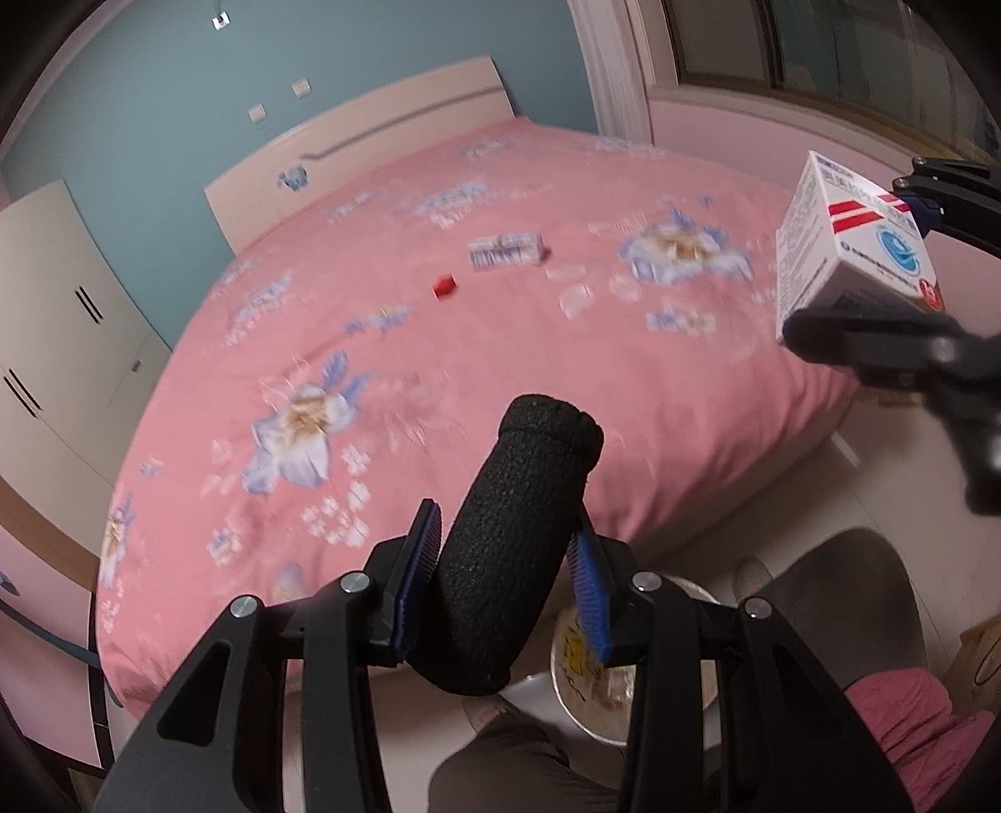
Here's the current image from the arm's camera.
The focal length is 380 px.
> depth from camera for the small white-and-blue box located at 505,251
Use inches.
Around 22.6 in.
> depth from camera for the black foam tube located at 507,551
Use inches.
Around 3.6 in.
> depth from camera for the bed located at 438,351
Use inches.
Around 19.1 in.
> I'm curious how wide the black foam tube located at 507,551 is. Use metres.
The black foam tube located at 507,551: about 0.031 m.
